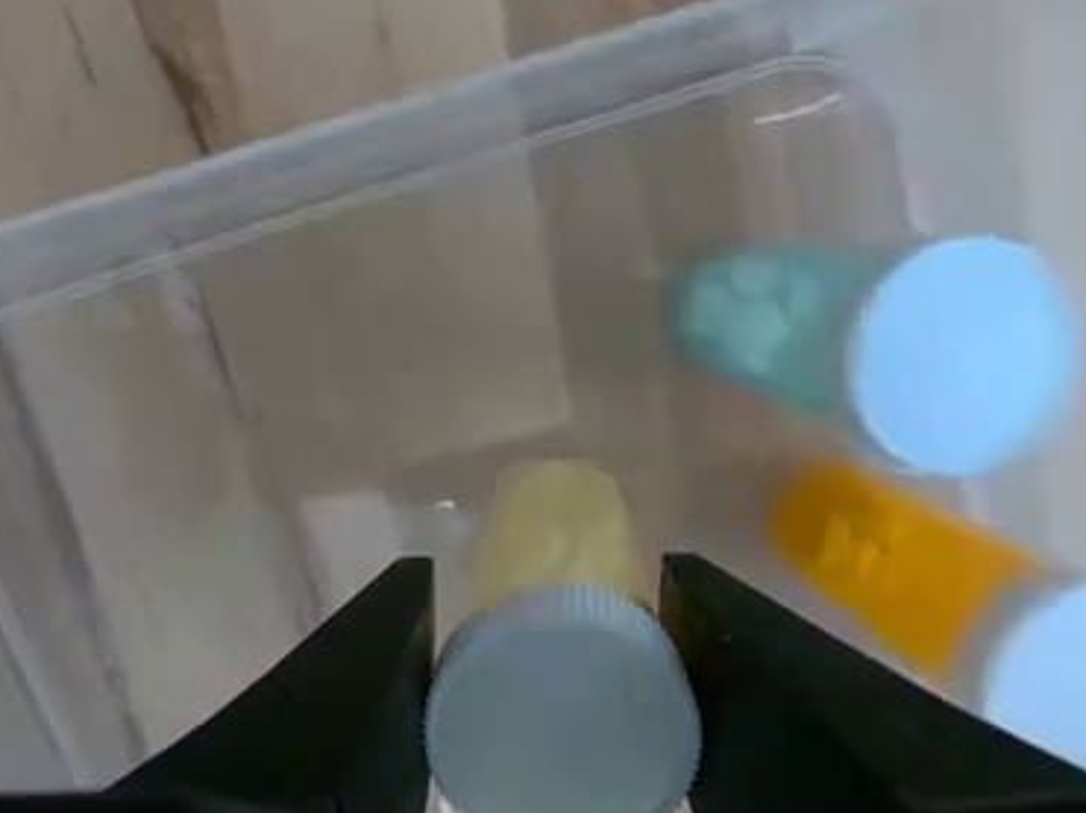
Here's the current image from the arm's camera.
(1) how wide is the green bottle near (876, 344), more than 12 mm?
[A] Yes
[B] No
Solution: [A] Yes
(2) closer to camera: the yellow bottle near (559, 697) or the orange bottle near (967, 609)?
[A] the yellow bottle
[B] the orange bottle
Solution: [A] the yellow bottle
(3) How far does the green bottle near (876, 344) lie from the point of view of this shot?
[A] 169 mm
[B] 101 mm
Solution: [B] 101 mm
